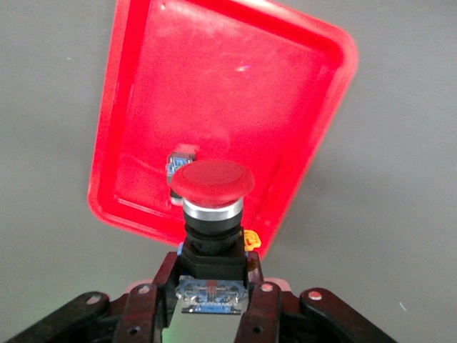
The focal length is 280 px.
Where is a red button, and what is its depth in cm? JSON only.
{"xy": [213, 184], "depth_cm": 12.8}
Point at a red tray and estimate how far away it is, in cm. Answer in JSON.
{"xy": [241, 81], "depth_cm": 34.3}
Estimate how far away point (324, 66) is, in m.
0.33
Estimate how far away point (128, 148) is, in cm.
38.6
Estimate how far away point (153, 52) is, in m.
0.34
